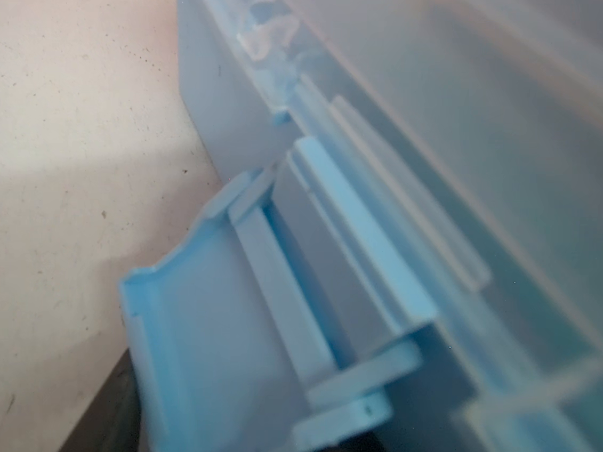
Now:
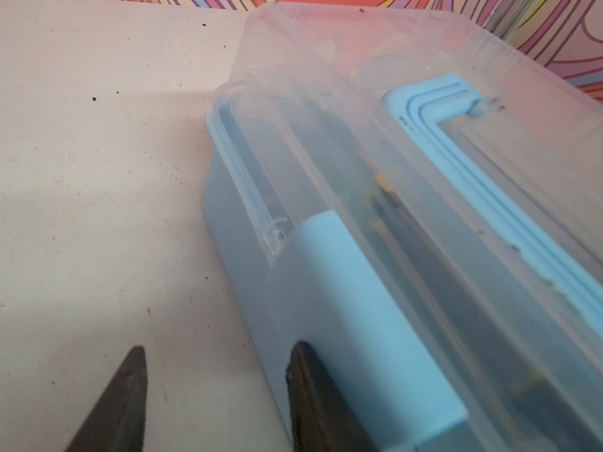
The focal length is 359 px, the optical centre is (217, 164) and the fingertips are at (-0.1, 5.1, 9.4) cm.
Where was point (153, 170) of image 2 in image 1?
[116, 53]
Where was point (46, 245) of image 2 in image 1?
out of view
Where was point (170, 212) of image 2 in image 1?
[137, 98]
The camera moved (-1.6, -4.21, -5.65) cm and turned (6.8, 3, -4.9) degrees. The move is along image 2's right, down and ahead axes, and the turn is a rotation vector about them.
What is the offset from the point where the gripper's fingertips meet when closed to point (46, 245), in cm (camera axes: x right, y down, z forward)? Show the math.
Match in image 1: out of view, so can't triangulate
Depth ≈ 20.0 cm
Right of the camera ≈ -9.5 cm
Down from the camera ≈ 4.3 cm
Offset = (right, down, depth) - fingertips = (-9.5, 4.3, 20.0) - (-0.1, 5.1, 9.4) = (-9.4, -0.8, 10.6) cm
Between the fingers? no
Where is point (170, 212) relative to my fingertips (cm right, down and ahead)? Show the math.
Match in image 1: (137, 98)
Lens distortion: small, but non-square pixels can throw off triangulation
Depth ≈ 23.2 cm
Right of the camera ≈ -3.0 cm
Down from the camera ≈ 2.9 cm
Offset = (right, down, depth) - fingertips = (-3.0, 2.9, 23.2) - (-0.1, 5.1, 9.4) = (-2.9, -2.2, 13.8) cm
Between the fingers? no
